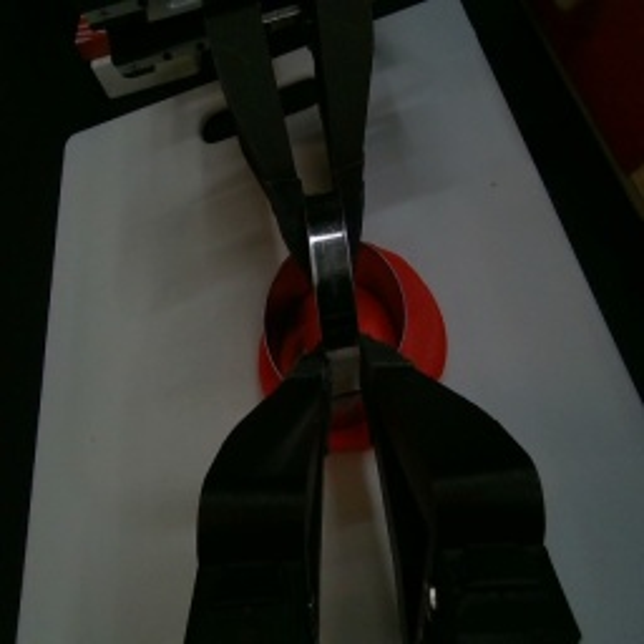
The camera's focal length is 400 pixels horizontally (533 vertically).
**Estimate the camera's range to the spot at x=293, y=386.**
11 centimetres.

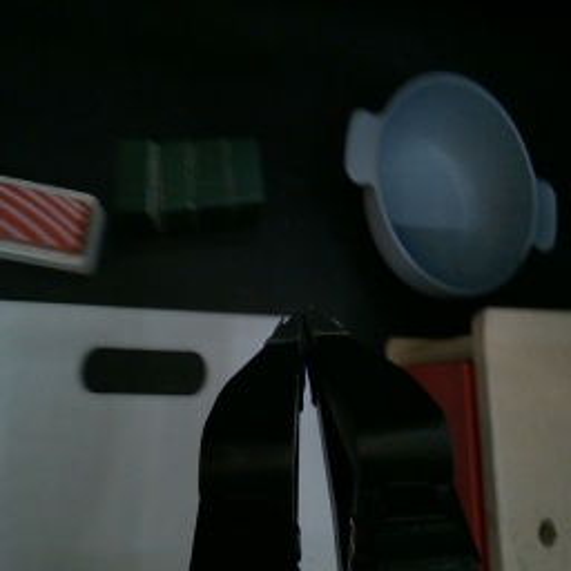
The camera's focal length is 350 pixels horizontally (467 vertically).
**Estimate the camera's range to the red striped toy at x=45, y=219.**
27 centimetres.

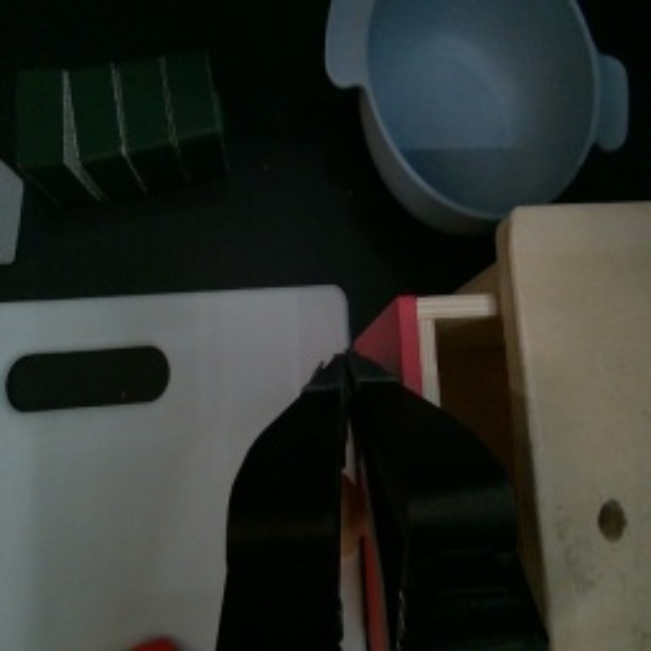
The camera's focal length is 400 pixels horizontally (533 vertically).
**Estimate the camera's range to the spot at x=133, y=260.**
21 centimetres.

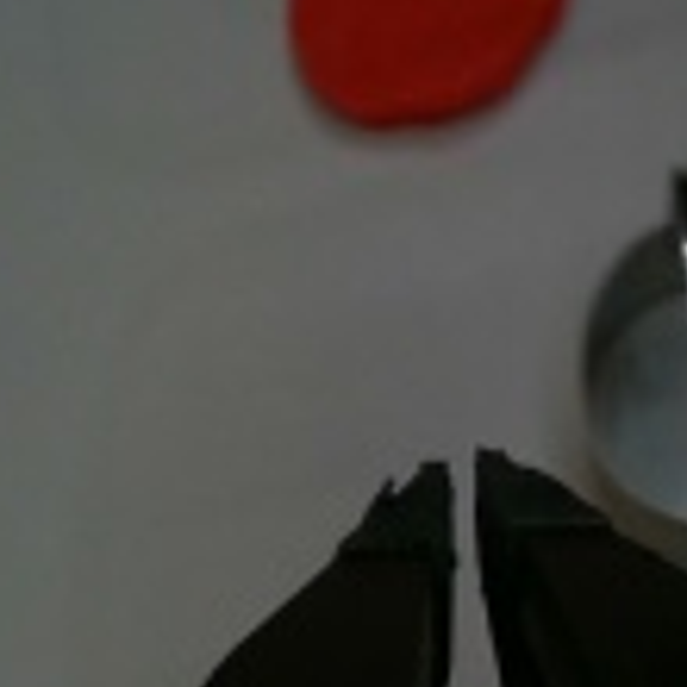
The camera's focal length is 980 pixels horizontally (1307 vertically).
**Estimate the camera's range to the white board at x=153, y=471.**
29 centimetres.

